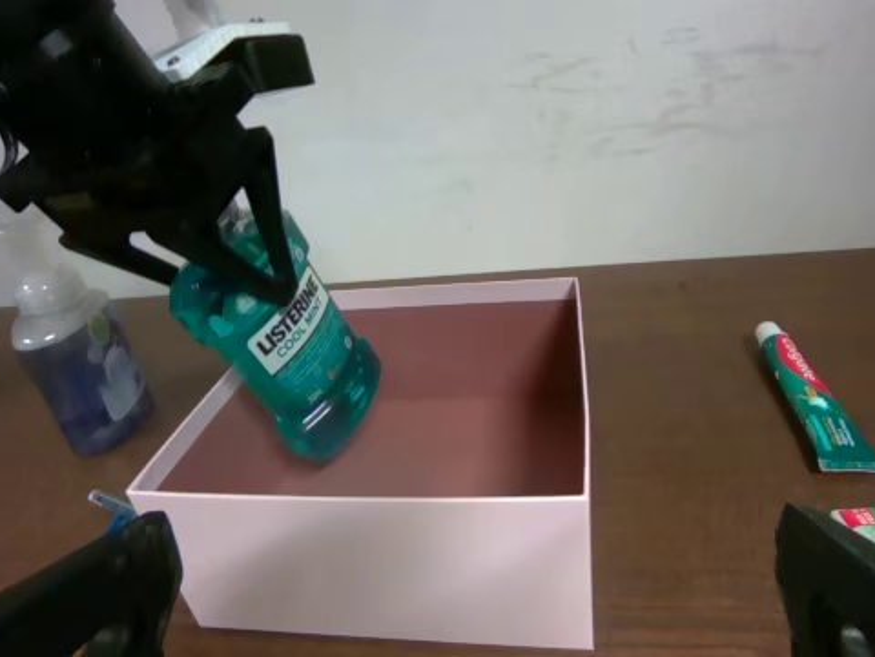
| jaw tip to the mouthwash bottle at (307, 364) distance | 22.3 cm |
